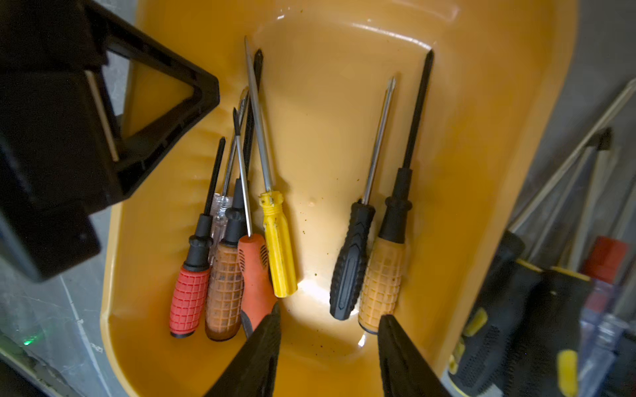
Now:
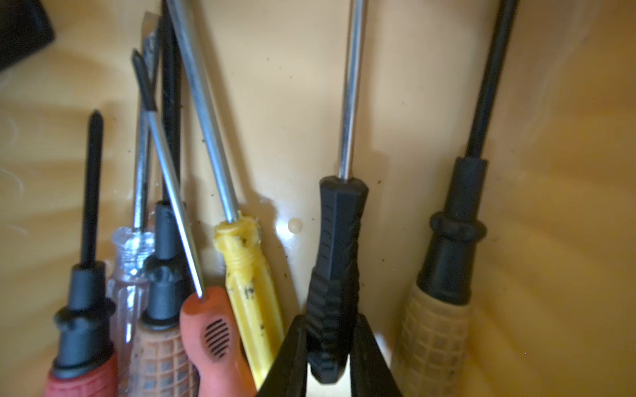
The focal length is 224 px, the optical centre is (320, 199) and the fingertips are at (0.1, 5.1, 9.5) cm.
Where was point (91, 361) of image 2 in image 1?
[200, 266]
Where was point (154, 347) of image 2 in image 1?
[226, 256]
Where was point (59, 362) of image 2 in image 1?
[186, 262]
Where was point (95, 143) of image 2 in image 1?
[220, 149]
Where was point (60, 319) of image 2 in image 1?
[190, 238]
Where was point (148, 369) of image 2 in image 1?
[222, 268]
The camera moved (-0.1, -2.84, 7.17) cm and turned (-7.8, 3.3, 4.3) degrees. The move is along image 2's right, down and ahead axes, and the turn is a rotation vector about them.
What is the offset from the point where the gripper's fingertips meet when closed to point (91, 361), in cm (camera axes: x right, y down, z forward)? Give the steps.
Same point in image 1: (200, 266)
Lens distortion: small
With the camera's turn undone = (200, 266) rotated by (7.8, -3.3, -4.3) degrees = (192, 245)
Parallax in y = 245 - 361 = -116 px
Pixels from centre = 245 - 199 = 46 px
Depth = (focal length · move down - pixels from centre · move ahead) / parallax = (224 · (-2.84) - 46 · 7.17) / (-116) = (-636.16 - 329.82) / (-116) = -965.98 / (-116) = 8.3 cm
Right of the camera ≈ -8.6 cm
Down from the camera ≈ 5.7 cm
From the fingertips = (right, down, depth) - fingertips = (-8.6, 5.7, 8.3) - (0.1, 5.1, 9.5) = (-8.7, 0.6, -1.2) cm
Would the fingertips close on that exact spot? no
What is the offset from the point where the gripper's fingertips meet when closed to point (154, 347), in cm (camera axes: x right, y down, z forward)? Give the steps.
Same point in image 1: (226, 256)
Lens distortion: small
With the camera's turn undone = (226, 256) rotated by (7.8, -3.3, -4.3) degrees = (217, 233)
Parallax in y = 233 - 347 = -114 px
Pixels from centre = 233 - 199 = 34 px
Depth = (focal length · move down - pixels from centre · move ahead) / parallax = (224 · (-2.84) - 34 · 7.17) / (-114) = (-636.16 - 243.78) / (-114) = -879.94 / (-114) = 7.7 cm
Right of the camera ≈ -5.8 cm
Down from the camera ≈ 4.8 cm
From the fingertips = (right, down, depth) - fingertips = (-5.8, 4.8, 7.7) - (0.1, 5.1, 9.5) = (-5.9, -0.3, -1.8) cm
Would the fingertips close on that exact spot? no
